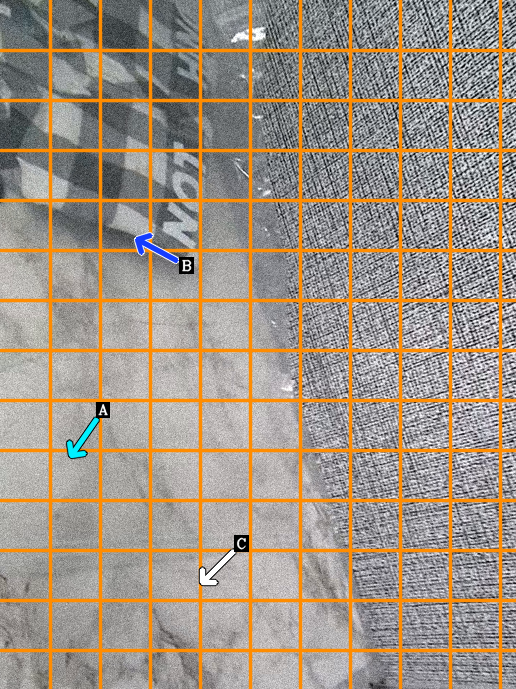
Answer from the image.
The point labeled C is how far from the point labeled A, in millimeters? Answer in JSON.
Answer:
{"estimate_mm": 153}
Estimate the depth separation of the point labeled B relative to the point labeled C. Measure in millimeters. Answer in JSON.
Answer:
{"estimate_mm": 73}
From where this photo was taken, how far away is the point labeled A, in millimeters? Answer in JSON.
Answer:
{"estimate_mm": 377}
